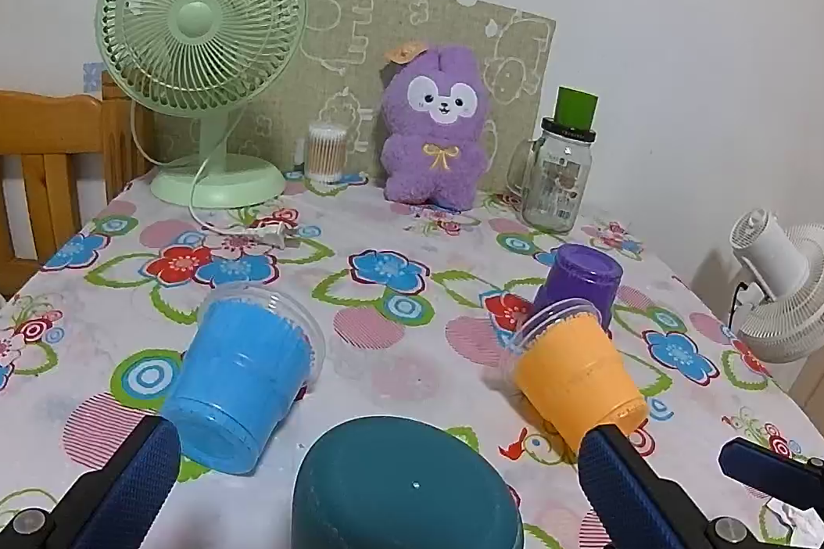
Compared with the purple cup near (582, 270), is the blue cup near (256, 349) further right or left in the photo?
Left.
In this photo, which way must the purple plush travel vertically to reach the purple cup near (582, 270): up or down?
Down.
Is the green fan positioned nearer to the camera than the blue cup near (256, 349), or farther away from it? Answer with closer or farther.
Farther.
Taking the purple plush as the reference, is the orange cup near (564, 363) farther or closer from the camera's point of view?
Closer.
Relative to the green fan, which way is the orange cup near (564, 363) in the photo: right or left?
Right.
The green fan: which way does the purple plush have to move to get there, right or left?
Left.
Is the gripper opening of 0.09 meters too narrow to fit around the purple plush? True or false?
True.
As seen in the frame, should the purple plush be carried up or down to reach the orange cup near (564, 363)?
Down.
